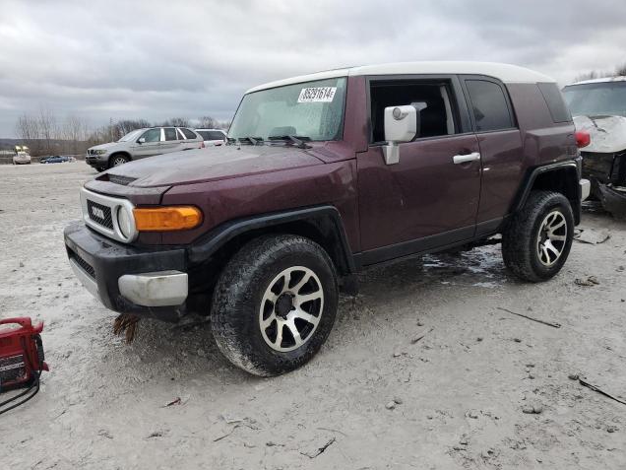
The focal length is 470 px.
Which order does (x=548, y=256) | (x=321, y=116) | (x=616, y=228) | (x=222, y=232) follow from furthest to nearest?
(x=616, y=228) > (x=548, y=256) > (x=321, y=116) > (x=222, y=232)

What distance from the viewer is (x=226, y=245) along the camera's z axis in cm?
288

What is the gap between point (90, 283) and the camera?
2.83 meters

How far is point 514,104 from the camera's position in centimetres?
405

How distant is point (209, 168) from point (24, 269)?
3.53 meters

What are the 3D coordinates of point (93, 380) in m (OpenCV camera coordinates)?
(-1.38, 0.92, 2.94)

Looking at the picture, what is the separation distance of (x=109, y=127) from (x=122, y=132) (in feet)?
18.6

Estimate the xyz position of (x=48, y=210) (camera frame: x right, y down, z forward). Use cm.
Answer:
(-495, -46, 877)

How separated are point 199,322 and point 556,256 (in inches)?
130

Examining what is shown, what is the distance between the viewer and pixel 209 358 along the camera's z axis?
3.17m

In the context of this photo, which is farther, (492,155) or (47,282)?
(47,282)

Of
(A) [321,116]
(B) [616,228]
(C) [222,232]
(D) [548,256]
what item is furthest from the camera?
(B) [616,228]

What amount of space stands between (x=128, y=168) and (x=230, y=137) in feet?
3.81

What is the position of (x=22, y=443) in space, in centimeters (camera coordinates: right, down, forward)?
(-147, 105, 236)

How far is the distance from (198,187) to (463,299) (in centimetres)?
258

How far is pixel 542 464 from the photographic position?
209cm

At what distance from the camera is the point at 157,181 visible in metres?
2.61

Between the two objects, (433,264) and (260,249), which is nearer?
(260,249)

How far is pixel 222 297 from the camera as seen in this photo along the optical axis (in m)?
2.66

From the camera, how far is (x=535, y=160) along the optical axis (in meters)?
4.10

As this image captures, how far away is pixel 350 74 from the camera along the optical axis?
3.25m

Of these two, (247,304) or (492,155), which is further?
(492,155)

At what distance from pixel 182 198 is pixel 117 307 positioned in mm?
721
